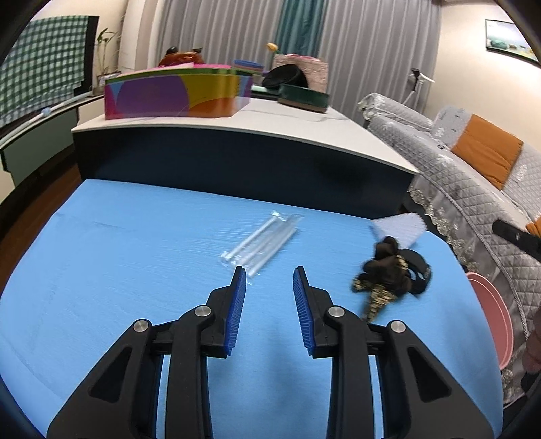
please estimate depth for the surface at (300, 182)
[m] 0.270m
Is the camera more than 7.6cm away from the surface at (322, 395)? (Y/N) Y
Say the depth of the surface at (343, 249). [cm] 24.1cm
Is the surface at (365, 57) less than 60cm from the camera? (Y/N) N
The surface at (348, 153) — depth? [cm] 24.2cm
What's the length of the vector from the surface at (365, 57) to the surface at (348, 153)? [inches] 81.9in
